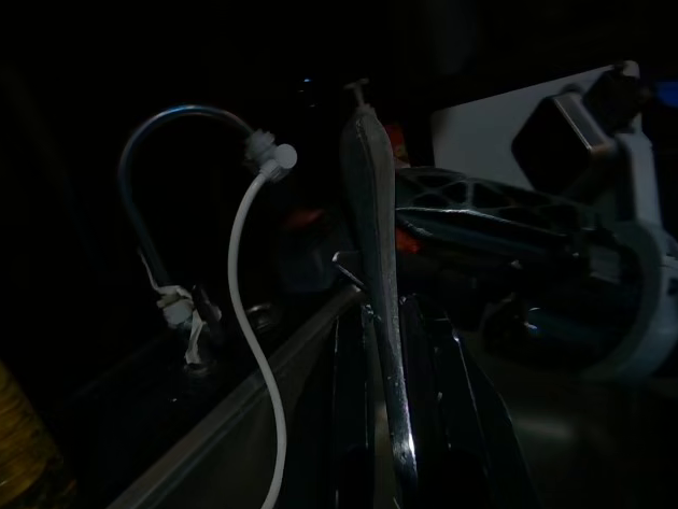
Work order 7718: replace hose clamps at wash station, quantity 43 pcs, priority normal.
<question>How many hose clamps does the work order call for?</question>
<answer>43 pcs</answer>
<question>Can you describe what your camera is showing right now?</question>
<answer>I see a dark scene with a curved metal tube joined to a pale hose on the left, a long grey object upright between dark gripper fingers in the middle, and black and white machinery on the right.</answer>
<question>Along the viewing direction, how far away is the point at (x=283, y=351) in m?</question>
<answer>Close to 0.567 metres.</answer>
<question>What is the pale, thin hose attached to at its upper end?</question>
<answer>It is attached to a whitish fitting at the end of the curved tube.</answer>
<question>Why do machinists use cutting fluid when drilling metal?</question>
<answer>It cools and lubricates the drill bit so that it cuts cleanly and lasts longer.</answer>
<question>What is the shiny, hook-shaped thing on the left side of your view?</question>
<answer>It is a curved metal tube that looks like a small faucet spout.</answer>
